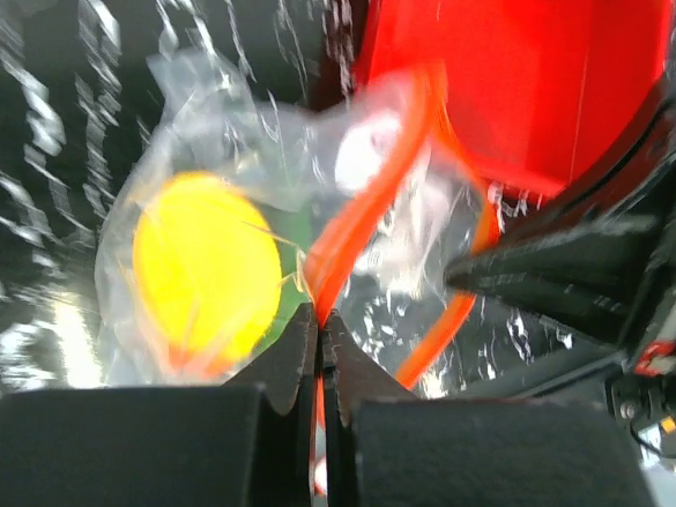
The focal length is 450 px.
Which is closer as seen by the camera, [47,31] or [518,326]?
[47,31]

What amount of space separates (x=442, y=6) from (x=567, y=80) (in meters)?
0.166

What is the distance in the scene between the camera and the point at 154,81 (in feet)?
1.114

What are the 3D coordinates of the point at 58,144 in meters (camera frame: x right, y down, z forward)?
(-0.200, -0.078, 0.316)

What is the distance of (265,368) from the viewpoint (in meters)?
0.094

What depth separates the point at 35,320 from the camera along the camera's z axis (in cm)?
30.8

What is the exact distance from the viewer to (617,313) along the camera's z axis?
18.4cm

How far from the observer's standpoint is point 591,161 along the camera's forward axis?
46.7 cm

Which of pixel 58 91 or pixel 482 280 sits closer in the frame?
pixel 482 280

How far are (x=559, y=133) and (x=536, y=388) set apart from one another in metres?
0.271

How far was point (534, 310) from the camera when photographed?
21.1 cm

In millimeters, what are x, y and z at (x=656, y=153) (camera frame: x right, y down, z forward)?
(104, -33, 148)

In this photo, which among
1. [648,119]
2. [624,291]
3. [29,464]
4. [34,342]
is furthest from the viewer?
[34,342]

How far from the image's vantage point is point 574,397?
487 millimetres

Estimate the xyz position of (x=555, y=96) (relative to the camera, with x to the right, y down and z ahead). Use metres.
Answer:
(0.229, -0.166, 0.480)

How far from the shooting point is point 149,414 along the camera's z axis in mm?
34

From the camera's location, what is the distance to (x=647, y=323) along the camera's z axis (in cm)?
16.8

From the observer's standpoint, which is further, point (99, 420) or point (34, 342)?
point (34, 342)

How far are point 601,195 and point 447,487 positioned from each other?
17.0 centimetres

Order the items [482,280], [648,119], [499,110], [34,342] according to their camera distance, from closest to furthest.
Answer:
[648,119] → [482,280] → [34,342] → [499,110]

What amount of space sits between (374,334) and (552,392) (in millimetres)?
237

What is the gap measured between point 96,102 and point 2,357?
192 mm
